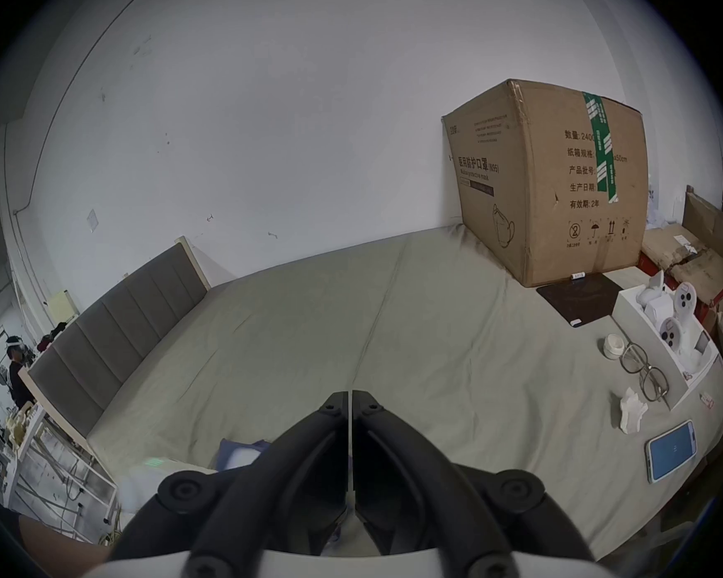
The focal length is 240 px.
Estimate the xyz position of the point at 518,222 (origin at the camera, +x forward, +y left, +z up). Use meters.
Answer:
(0.500, -0.399, 0.170)

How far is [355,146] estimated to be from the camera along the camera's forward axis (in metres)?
0.914

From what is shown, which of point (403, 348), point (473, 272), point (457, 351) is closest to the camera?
point (457, 351)

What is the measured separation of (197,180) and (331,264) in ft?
2.978

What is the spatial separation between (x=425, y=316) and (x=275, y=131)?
1.013 metres

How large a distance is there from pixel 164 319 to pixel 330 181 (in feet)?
3.564

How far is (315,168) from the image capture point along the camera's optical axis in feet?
3.179

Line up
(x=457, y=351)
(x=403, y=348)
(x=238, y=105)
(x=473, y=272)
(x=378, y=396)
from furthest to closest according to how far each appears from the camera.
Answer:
(x=238, y=105) > (x=473, y=272) > (x=403, y=348) > (x=457, y=351) > (x=378, y=396)

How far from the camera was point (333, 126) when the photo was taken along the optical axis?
2.853 ft

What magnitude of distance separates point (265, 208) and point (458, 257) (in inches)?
36.17

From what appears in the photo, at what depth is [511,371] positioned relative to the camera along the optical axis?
341mm

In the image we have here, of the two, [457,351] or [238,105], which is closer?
[457,351]

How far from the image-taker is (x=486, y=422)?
11.18 inches

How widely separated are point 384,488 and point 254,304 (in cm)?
90.9

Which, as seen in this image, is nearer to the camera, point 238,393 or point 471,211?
point 238,393

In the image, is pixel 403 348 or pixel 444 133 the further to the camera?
pixel 444 133

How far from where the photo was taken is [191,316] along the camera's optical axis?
0.975 meters

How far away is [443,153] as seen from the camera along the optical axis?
2.951ft

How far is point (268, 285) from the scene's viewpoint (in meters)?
0.993

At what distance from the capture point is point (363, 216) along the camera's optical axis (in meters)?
1.076

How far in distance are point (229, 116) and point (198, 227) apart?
25.73 inches

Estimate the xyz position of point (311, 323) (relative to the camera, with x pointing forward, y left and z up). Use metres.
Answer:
(0.635, 0.139, -0.096)

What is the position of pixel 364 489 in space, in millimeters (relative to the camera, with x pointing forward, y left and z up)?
(77, -3, -86)
